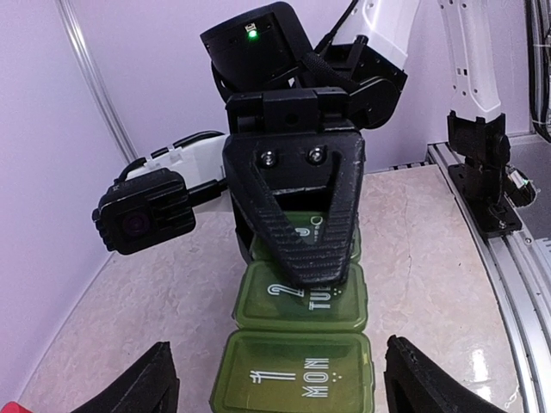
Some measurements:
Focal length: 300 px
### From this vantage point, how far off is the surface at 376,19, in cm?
20.8 cm from the camera.

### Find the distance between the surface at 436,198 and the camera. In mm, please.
Somewhere near 463 mm.

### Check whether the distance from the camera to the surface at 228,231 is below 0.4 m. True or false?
false

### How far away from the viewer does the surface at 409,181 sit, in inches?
The depth is 20.8 in.

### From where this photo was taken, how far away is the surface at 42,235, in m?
It's about 0.490 m away.

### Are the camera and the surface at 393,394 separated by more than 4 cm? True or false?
true

